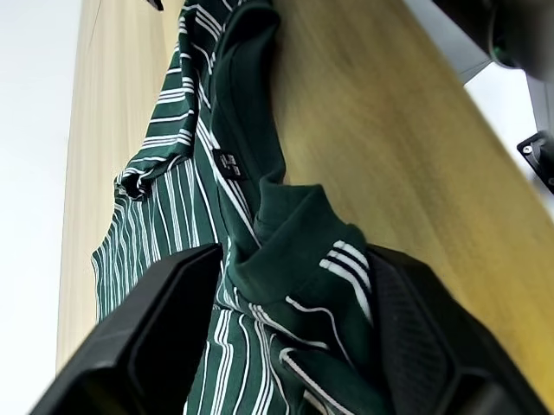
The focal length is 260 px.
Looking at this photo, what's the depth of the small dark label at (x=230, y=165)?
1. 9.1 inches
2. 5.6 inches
2.

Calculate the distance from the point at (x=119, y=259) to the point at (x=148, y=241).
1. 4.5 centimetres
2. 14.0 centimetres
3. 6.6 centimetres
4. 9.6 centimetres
4.

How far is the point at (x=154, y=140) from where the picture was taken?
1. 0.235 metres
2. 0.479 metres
1.

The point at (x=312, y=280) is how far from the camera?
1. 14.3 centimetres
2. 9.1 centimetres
2.

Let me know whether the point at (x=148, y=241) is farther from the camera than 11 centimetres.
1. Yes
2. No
1.

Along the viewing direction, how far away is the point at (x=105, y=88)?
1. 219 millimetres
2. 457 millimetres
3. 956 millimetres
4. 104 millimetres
2.

